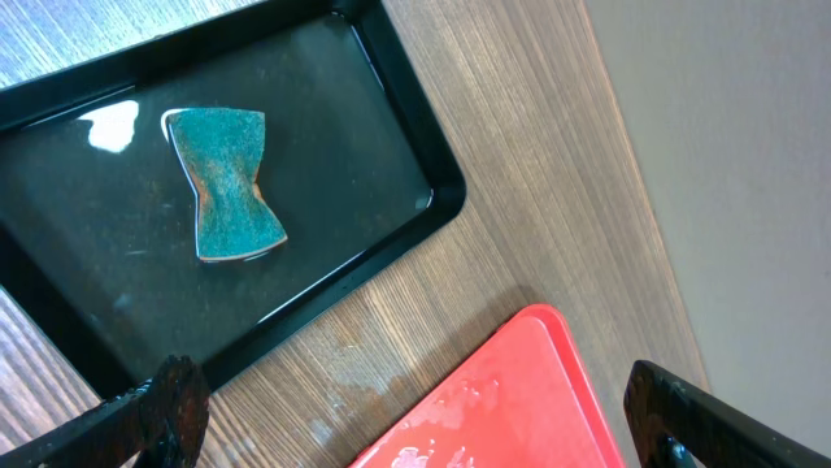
Measure the sideways offset of the sponge from the jaws.
Answer: 11.3 cm to the left
Which way, and how far, should the hand shift sideways to be centered on the black tray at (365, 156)?
Answer: 4.0 cm to the left
